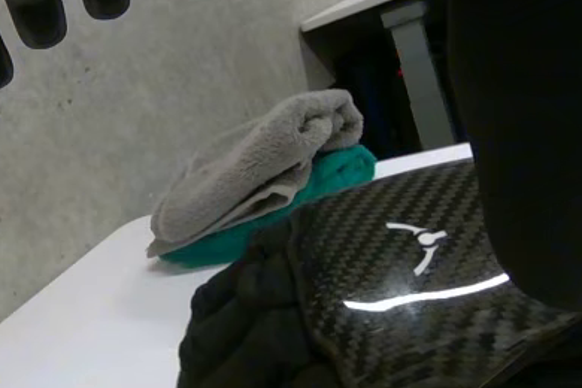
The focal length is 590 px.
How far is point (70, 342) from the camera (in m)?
0.582
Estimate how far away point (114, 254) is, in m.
0.806
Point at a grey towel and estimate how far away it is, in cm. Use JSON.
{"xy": [254, 167], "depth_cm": 52.7}
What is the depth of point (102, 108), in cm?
95.0
